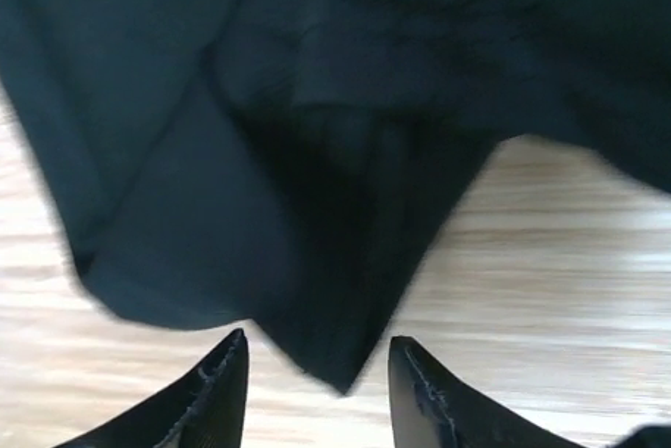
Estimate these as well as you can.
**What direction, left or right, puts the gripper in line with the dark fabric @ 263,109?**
left

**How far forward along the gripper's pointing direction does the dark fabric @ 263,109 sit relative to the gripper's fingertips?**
roughly 5.0 centimetres

